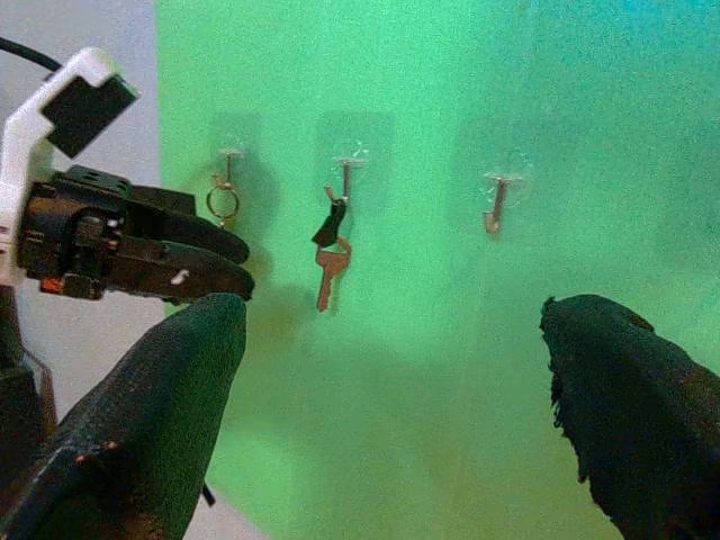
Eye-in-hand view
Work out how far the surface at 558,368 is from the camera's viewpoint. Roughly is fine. 99 mm
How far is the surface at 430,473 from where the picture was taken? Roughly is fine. 252 mm
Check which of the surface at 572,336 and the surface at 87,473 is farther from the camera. the surface at 572,336
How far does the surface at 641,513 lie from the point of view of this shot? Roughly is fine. 69 mm
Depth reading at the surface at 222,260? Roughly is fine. 236 mm
